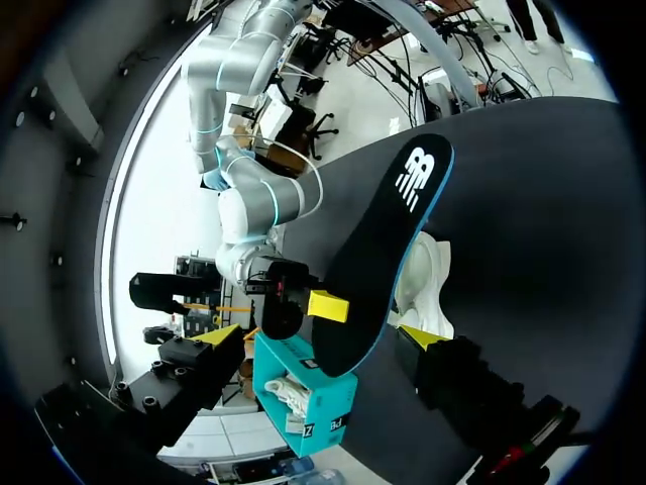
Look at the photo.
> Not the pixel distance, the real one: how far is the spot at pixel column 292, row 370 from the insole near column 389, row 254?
It's about 481 millimeters.
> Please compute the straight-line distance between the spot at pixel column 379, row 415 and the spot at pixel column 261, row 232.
Approximately 535 millimeters.
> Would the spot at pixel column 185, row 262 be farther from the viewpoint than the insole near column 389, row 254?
Yes.
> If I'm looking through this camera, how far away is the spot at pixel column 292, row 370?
502 millimeters.
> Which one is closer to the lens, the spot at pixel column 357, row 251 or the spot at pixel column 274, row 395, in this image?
The spot at pixel column 357, row 251 is closest.
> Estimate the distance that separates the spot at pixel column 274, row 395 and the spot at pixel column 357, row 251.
They're about 816 millimeters apart.
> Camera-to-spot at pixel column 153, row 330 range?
Roughly 1813 millimeters from the viewpoint.
